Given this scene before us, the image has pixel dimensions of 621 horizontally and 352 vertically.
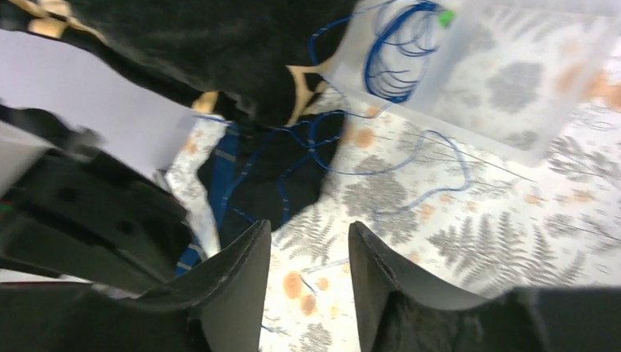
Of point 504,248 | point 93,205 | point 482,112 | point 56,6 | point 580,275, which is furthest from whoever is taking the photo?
point 56,6

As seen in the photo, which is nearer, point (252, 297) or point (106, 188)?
point (252, 297)

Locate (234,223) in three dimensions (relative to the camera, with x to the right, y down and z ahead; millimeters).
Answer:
(-130, 82, 599)

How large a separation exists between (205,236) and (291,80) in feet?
1.158

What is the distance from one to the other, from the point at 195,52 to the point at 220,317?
496 millimetres

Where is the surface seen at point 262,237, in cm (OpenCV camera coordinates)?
(-1.7, 2.1, 12.0)

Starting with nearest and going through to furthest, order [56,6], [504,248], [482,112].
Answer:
[504,248], [482,112], [56,6]

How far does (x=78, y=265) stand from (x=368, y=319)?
155 millimetres

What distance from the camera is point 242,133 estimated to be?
23.84 inches

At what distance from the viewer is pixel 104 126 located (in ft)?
2.469

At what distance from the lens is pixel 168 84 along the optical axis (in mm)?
555

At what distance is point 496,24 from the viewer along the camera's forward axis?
0.424 meters

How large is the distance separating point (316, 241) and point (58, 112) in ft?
1.912

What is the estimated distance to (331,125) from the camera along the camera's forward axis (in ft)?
1.719

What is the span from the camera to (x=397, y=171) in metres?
0.459

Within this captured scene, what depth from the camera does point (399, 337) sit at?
63 mm

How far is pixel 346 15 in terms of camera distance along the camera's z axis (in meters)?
0.549

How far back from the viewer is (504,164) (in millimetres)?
380

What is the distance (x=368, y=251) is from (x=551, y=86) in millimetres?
375

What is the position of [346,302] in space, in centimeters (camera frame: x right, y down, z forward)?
(4.7, 16.6, 45.6)

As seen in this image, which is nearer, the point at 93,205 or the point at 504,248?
the point at 93,205

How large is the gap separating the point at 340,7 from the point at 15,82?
0.589 metres
